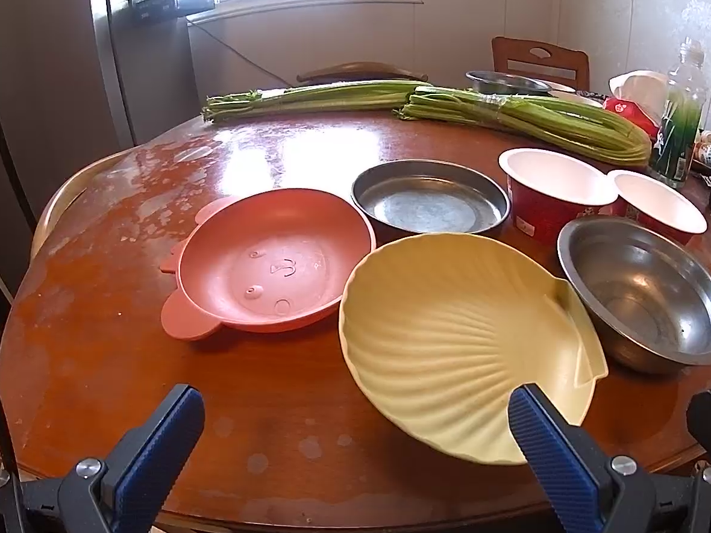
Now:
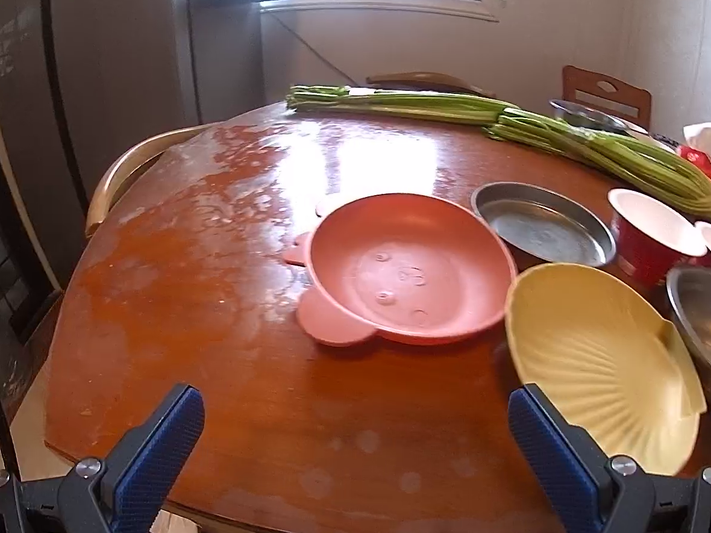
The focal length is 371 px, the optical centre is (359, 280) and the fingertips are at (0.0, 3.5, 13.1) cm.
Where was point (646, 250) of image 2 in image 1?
[540, 207]
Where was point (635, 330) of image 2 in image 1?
[524, 294]
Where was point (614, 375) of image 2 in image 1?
[492, 344]
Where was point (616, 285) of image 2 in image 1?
[498, 249]
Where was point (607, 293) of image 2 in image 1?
[486, 258]
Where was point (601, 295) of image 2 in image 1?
[478, 261]
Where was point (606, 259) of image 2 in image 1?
[498, 223]
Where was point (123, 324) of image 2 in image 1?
[46, 344]
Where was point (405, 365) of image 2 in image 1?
[264, 354]
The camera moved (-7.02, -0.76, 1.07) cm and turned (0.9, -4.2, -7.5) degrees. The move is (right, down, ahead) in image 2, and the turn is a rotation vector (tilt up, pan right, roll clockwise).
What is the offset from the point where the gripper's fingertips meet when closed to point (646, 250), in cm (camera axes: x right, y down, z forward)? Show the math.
Match in image 1: (540, 207)
Lens distortion: too large to triangulate
Estimated depth ≈ 23.5 cm
Right of the camera ≈ 23.4 cm
Down from the camera ≈ -2.5 cm
From the fingertips = (right, down, depth) - fingertips = (23.4, -2.5, 23.5) - (0.0, 3.5, 13.1) = (23.4, -6.0, 10.4) cm
If I closed now, would that point be between the fingertips? no
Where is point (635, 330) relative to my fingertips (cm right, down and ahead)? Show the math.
Match in image 1: (524, 294)
Lens distortion: too large to triangulate
Estimated depth ≈ 19.9 cm
Right of the camera ≈ 18.7 cm
Down from the camera ≈ 3.4 cm
From the fingertips = (right, down, depth) - fingertips = (18.7, 3.4, 19.9) - (0.0, 3.5, 13.1) = (18.7, -0.1, 6.8) cm
If I closed now, would that point be between the fingertips? no
